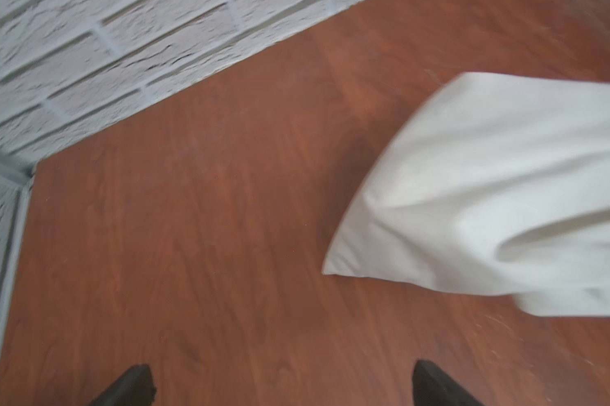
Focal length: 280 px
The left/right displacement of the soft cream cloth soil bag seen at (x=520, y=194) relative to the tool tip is 142 millimeters right.
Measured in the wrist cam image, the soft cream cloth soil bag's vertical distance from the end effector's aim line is 24 millimeters up.
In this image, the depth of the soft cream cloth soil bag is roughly 165 millimeters.
